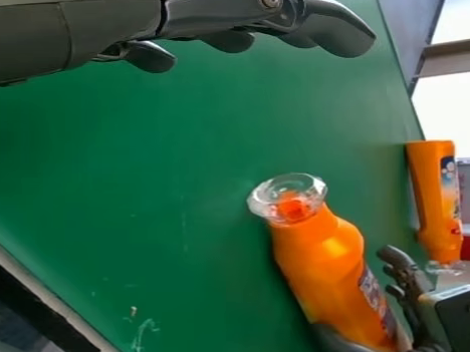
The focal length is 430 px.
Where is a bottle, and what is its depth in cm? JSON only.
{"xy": [430, 154], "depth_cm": 55.9}
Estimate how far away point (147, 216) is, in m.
0.25
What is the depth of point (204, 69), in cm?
30.0
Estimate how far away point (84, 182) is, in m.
0.22
